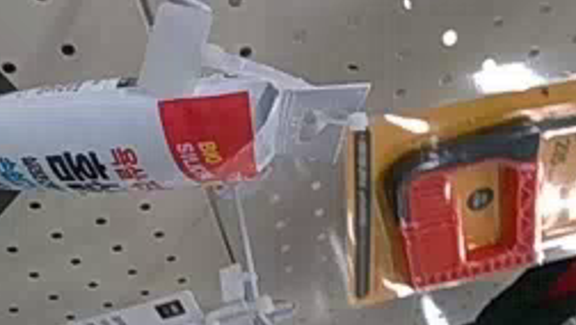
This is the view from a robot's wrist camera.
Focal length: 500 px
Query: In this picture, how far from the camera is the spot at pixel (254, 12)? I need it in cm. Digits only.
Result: 24.1
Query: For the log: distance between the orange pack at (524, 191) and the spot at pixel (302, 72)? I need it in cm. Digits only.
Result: 12.7
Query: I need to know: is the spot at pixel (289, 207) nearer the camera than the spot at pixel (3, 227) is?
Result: No.
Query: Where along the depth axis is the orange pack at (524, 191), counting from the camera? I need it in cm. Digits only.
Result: 26.2
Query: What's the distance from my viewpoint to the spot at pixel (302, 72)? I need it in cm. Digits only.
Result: 27.4
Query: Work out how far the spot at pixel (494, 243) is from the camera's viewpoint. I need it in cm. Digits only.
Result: 28.8
